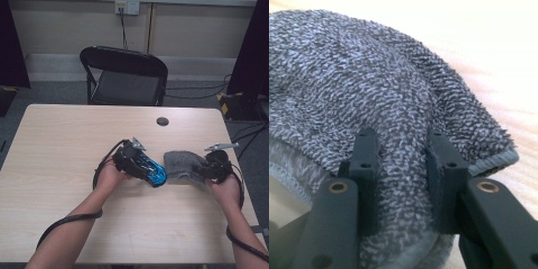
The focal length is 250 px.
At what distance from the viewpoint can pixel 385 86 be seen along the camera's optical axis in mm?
97

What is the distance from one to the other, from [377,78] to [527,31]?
0.150 m

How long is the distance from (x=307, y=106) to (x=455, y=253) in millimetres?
92

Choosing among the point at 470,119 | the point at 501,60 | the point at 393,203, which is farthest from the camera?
the point at 501,60

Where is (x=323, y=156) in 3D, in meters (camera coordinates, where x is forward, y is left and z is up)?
(0.087, 0.029, -0.008)

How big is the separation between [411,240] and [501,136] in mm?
52

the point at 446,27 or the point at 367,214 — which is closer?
the point at 367,214

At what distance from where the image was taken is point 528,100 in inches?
6.59

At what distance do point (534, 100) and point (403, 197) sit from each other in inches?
5.07

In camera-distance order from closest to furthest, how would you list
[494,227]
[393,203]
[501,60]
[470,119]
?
1. [494,227]
2. [393,203]
3. [470,119]
4. [501,60]

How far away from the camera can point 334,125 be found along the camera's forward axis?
0.308 ft

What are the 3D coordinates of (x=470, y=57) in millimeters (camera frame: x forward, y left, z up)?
(181, -47, 55)

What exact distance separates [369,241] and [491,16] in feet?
0.633

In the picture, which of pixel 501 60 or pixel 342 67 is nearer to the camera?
pixel 342 67

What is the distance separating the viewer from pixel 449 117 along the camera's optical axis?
103 mm

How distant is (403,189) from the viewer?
8.1 centimetres

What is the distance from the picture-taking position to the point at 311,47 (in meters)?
0.099

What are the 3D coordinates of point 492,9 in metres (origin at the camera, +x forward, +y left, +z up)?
(0.201, -0.070, 0.099)

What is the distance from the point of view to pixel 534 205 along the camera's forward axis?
140 millimetres

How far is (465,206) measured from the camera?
0.072m

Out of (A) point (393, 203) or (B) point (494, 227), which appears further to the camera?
(A) point (393, 203)

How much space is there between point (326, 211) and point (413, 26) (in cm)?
17.3

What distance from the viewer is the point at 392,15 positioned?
0.198 m
